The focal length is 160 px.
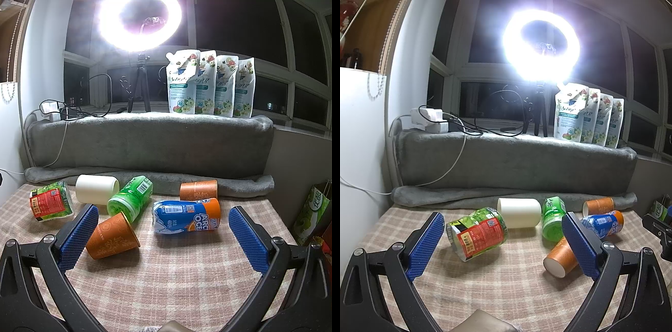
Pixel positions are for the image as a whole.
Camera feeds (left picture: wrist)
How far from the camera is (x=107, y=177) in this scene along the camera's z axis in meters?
0.359

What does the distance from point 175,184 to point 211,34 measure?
113.9 centimetres

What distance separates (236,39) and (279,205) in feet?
3.835

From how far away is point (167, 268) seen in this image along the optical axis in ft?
0.718

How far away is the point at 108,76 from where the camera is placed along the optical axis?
3.198ft

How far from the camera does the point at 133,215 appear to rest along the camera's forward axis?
0.294 meters

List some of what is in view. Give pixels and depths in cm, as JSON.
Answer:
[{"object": "checked tablecloth", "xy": [174, 281], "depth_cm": 19.4}]

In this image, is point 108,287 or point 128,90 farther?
point 128,90

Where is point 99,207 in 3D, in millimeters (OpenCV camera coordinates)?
(-166, 104, 358)

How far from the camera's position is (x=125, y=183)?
41.5 centimetres

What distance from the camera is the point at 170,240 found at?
276 mm

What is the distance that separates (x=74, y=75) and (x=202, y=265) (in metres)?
1.171

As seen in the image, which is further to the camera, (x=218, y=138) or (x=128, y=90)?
(x=128, y=90)

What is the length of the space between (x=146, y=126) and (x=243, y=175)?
30.8 centimetres

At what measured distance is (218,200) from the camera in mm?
384

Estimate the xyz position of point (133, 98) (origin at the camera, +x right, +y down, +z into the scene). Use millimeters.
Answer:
(-101, -212, 453)

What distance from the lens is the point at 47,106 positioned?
0.396 m
